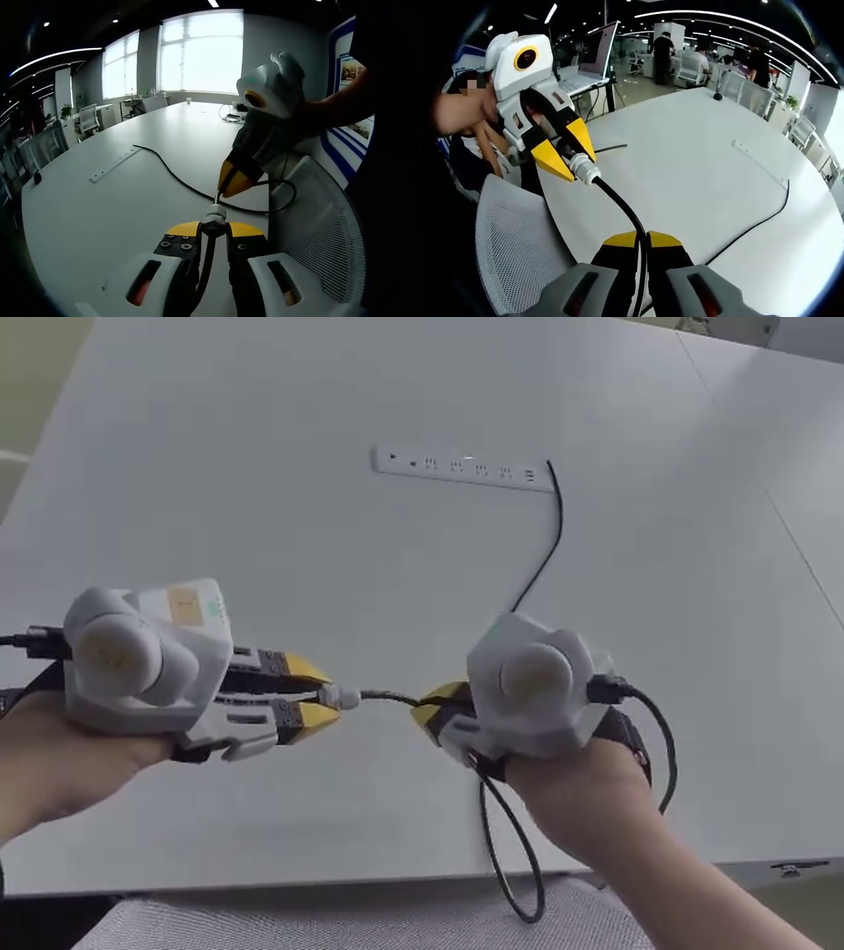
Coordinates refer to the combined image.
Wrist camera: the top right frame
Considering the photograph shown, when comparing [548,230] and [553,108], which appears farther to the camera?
[548,230]

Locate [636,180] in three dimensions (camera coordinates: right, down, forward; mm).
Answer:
(-6, 39, 326)

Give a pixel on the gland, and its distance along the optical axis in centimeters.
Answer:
(584, 169), 11.9 centimeters

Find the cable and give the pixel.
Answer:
[623, 206]

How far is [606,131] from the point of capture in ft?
1.510

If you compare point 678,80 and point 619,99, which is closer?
point 619,99

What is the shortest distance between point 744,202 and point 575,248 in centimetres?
40.2

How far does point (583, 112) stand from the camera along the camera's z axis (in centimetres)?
192.5

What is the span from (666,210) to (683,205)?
0.039 meters

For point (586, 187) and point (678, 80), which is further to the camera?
point (678, 80)

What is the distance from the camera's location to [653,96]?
2554 millimetres

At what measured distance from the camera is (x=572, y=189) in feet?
1.002

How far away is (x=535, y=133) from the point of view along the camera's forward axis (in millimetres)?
114

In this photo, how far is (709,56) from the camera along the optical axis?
2.386 metres

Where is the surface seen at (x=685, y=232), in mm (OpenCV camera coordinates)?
(92, 133, 241)

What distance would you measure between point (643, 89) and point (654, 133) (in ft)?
9.200

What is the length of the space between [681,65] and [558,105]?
295.9cm

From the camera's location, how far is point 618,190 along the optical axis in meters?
0.306

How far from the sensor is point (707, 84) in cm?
257.6
